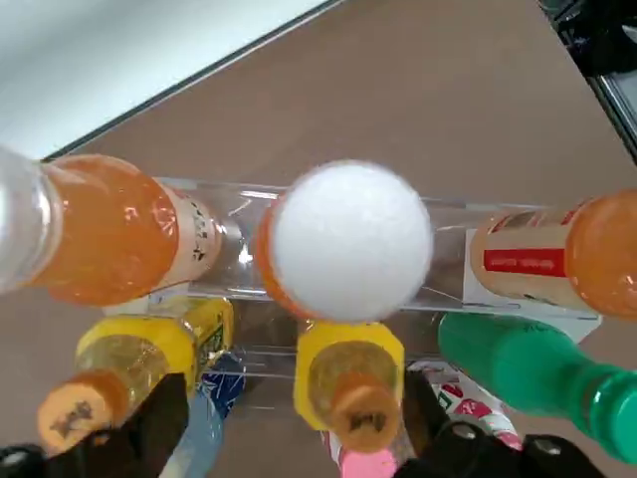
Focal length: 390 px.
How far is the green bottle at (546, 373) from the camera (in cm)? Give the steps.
Real size ≈ 5.7 cm
Edges: (528, 412), (566, 335)
Size in pixels = √((566 - 528)² + (412 - 335)²) = 86 px
Distance = focal length × real size / size in pixels = 390 × 5.7 / 86 = 25.8 cm
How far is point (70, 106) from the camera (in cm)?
45.6
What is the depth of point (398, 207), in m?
0.09
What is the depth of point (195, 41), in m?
0.47
